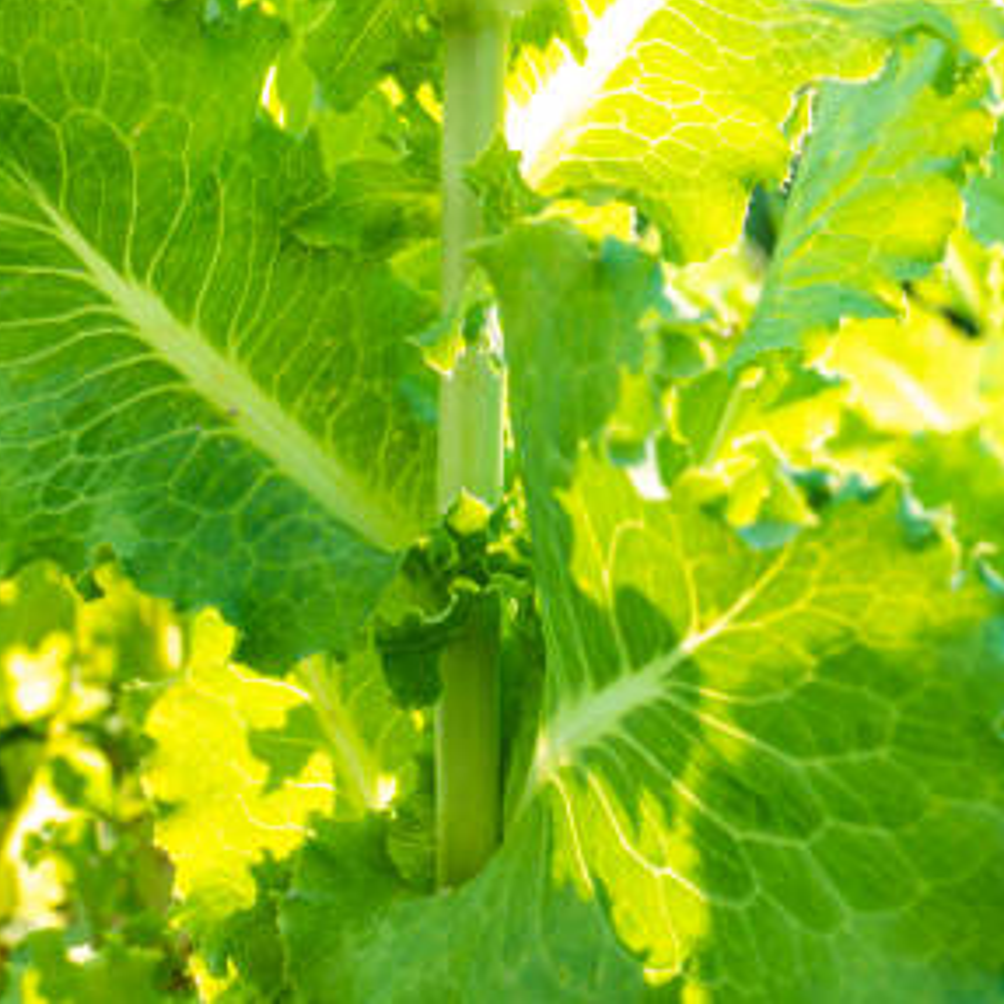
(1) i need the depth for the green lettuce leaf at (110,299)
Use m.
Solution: 0.53 m
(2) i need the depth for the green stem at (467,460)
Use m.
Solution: 0.55 m
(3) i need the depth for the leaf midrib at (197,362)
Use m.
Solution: 0.54 m
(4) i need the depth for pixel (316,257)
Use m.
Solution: 0.54 m
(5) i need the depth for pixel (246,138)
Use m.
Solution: 0.54 m
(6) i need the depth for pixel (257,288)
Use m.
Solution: 0.54 m
